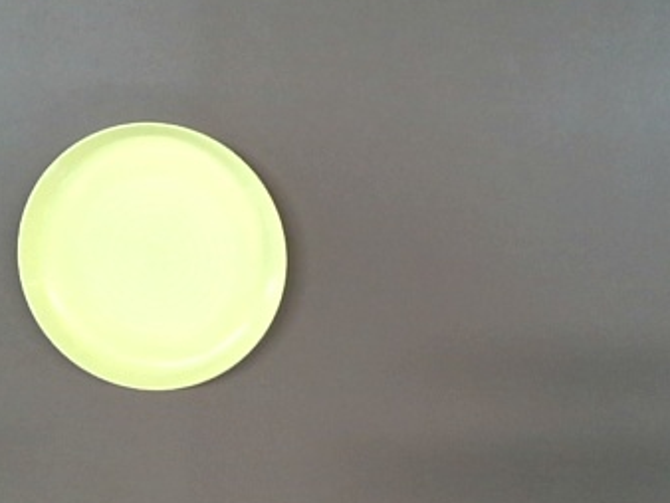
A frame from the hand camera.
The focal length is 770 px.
- distance from camera to pixel (474, 52)? Report lengths in cm. Leave out the unit.
= 54
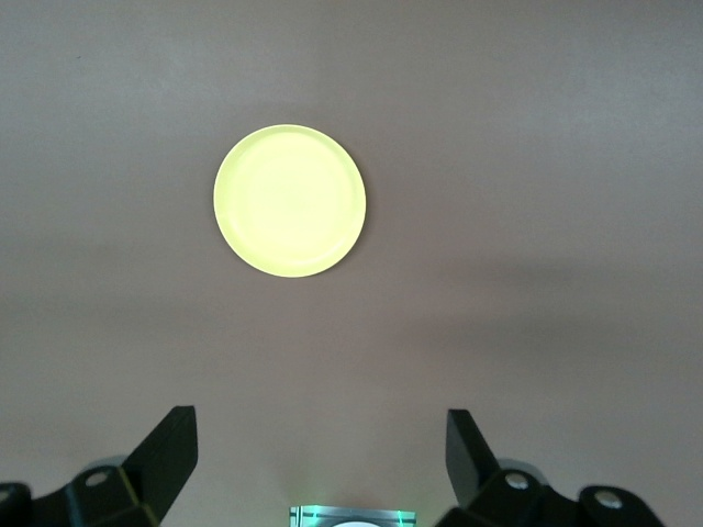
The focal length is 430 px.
- distance from camera to pixel (577, 169)? Report lengths in cm. Leave out the unit.
= 52
